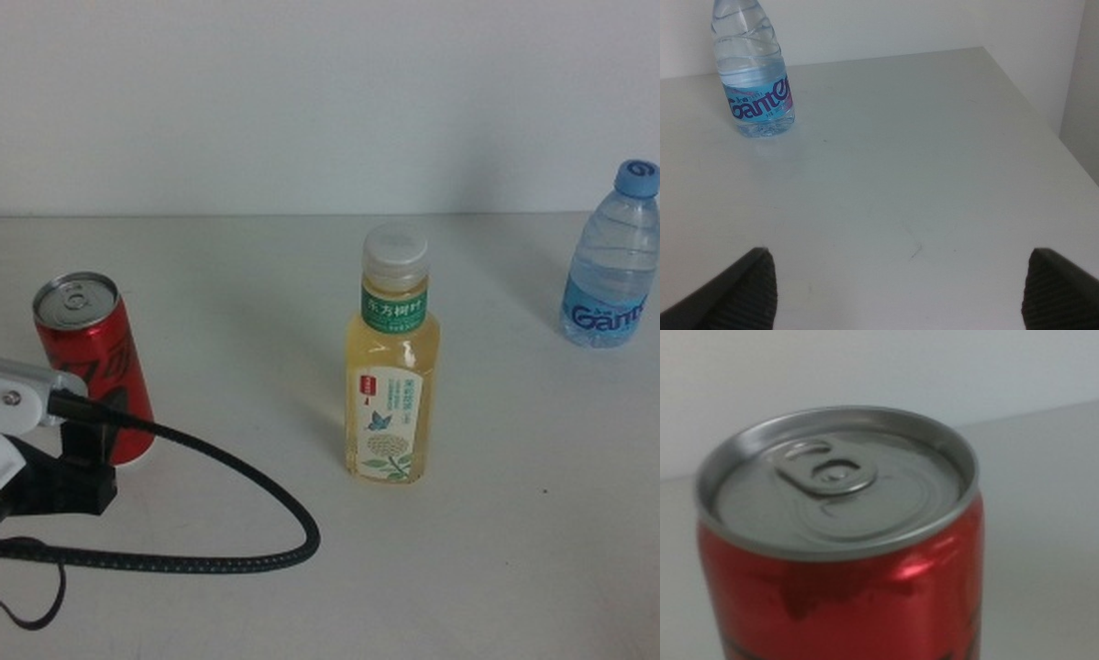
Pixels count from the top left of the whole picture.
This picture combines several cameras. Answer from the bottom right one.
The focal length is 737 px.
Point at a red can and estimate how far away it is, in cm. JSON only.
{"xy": [843, 634], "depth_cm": 12.9}
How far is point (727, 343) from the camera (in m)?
0.425
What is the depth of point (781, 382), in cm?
44.8
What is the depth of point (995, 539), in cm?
38.6
